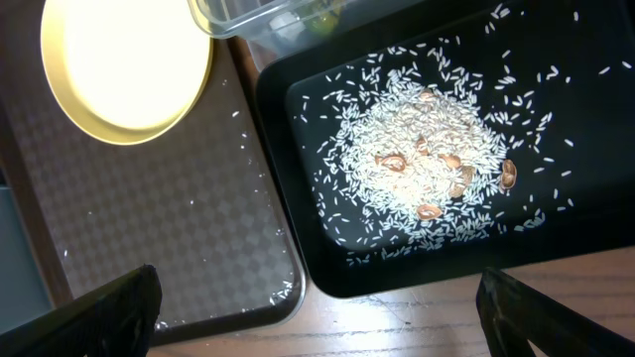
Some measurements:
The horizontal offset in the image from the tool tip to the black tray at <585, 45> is 185 millimeters to the right.
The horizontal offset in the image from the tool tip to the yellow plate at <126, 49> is 184 millimeters to the left.
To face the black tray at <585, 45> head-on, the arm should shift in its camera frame up.
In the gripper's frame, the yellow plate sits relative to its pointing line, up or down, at 56 millimeters up.
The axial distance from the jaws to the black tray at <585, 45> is 166 millimeters.
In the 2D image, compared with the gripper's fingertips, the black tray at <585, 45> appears higher.
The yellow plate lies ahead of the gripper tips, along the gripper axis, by 259 millimeters.
